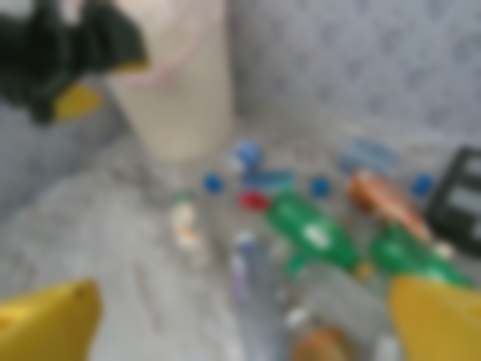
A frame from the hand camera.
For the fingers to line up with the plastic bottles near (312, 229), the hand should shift nine centimetres to the right.
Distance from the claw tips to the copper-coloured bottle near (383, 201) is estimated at thirty-eight centimetres.
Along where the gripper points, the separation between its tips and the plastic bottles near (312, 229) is twenty-six centimetres.
